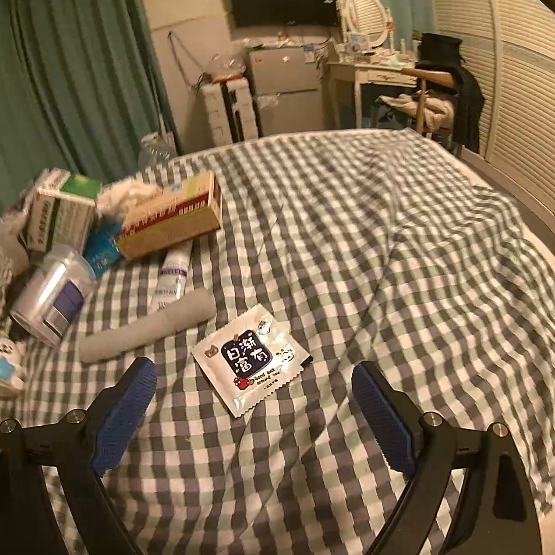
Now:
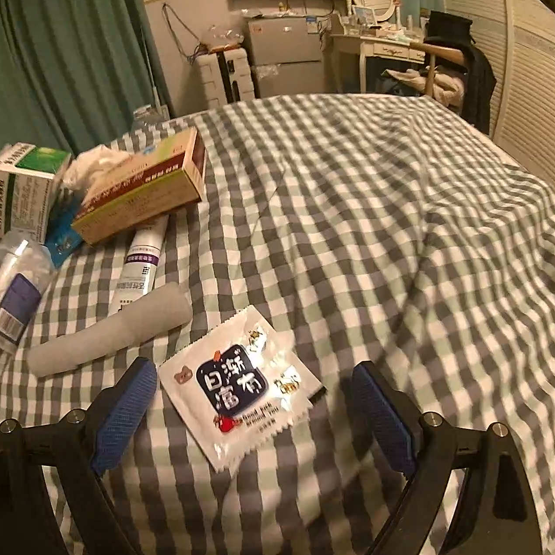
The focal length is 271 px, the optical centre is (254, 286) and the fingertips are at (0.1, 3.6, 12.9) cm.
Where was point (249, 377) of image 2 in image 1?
[258, 350]
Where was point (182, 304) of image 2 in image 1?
[208, 304]
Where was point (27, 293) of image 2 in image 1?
[74, 296]
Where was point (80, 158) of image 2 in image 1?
[113, 189]
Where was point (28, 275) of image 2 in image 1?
[75, 282]
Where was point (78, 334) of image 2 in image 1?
[121, 328]
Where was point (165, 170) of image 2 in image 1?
[194, 205]
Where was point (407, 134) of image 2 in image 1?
[383, 169]
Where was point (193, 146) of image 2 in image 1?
[213, 185]
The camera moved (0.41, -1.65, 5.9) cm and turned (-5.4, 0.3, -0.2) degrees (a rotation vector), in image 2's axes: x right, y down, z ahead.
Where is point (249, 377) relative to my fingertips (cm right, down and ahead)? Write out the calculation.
Match in image 1: (258, 350)
Lens distortion: small
With the camera's turn undone = (258, 350) rotated by (5.4, -0.3, 0.2) degrees = (256, 324)
Disparity in y = 324 − 377 = -53 px
Pixels from centre = 324 − 286 = 38 px
Depth = (focal length × move down − pixels from centre × move ahead) ÷ disparity = (271 × (-1.65) − 38 × 5.9) ÷ (-53) = (-447.15 − 224.2) ÷ (-53) = -671.35 ÷ (-53) = 12.7 cm
Right of the camera ≈ -0.3 cm
Down from the camera ≈ 4.4 cm
From the fingertips = (right, down, depth) − fingertips = (-0.3, 4.4, 12.7) − (0.1, 3.6, 12.9) = (-0.4, 0.8, -0.2) cm
Would the fingertips close on that exact spot? yes
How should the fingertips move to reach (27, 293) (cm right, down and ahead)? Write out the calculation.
Match in image 1: (74, 296)
Lens distortion: too large to triangulate
Depth by eye ≈ 15.3 cm
Right of the camera ≈ -17.5 cm
Down from the camera ≈ 0.5 cm
From the fingertips = (right, down, depth) − fingertips = (-17.5, 0.5, 15.3) − (0.1, 3.6, 12.9) = (-17.6, -3.1, 2.4) cm
Would the fingertips close on that exact spot? no
